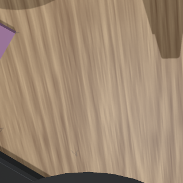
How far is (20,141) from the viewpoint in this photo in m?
0.23

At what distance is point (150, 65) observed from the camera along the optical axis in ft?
0.68

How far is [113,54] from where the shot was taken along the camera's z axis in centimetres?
20.4

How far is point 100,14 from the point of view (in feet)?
0.64

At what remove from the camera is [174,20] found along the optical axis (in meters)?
0.20

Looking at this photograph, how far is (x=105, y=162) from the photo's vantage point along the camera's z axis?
235mm

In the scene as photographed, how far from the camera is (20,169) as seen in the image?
226 mm

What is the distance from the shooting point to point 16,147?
0.23 meters

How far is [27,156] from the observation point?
231mm
